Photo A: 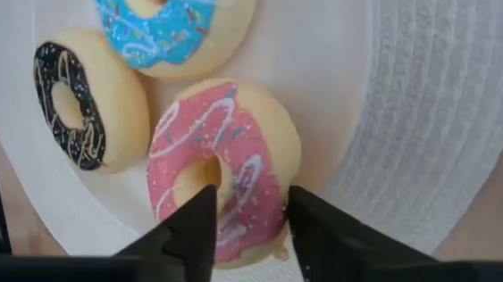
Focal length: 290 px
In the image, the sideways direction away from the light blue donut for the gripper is right.
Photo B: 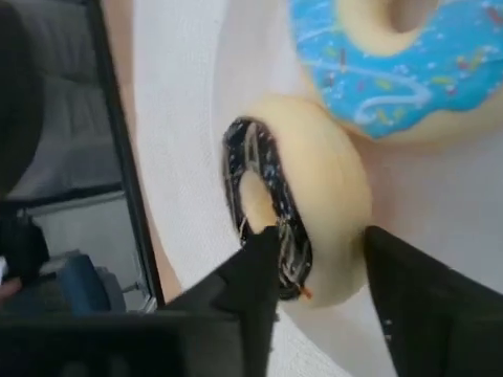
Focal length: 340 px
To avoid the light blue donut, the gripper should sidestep left.
